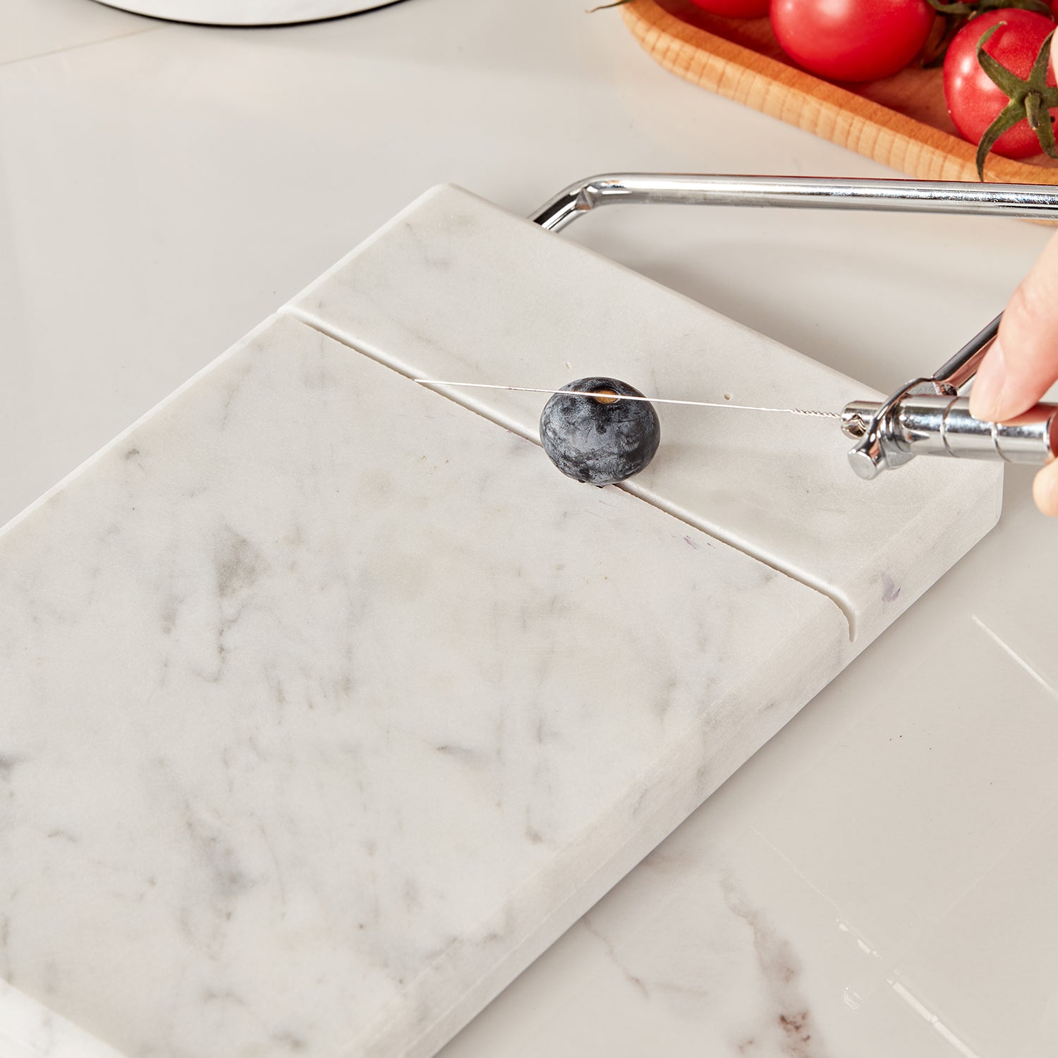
Operator: Could you estimate how far the cutting wire at <618, 398> is from the camera?
Robot: 0.368 meters
Operator: Could you estimate how far the marble slab at <678, 351> is from the camera?
Robot: 0.398 meters
Operator: Could you estimate how far the surface at <611, 499> is from the camera?
Robot: 0.375 meters
Operator: Could you estimate how far the surface at <830, 342> is from the camera?
Robot: 0.426 meters
Operator: Could you estimate how far the surface at <856, 330> is from the camera?
Robot: 0.428 meters
Operator: Could you estimate how far the surface at <691, 336> is from the camera?
Robot: 0.400 meters
